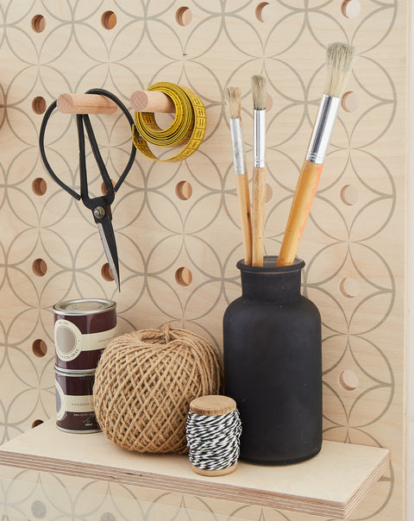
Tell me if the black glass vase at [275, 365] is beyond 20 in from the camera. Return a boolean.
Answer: True
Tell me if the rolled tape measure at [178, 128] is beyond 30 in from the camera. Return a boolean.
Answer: True
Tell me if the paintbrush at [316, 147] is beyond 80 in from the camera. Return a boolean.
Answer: False
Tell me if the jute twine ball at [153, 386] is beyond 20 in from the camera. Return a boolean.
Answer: True
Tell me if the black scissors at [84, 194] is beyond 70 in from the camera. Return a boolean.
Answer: False
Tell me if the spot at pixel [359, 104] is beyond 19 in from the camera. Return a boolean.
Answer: True
